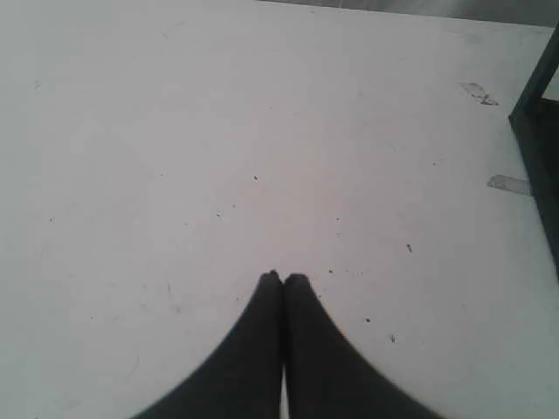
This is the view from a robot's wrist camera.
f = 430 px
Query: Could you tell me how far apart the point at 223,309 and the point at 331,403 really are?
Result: approximately 7.9 inches
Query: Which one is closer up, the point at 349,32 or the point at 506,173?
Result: the point at 506,173
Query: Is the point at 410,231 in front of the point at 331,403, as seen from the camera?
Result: no
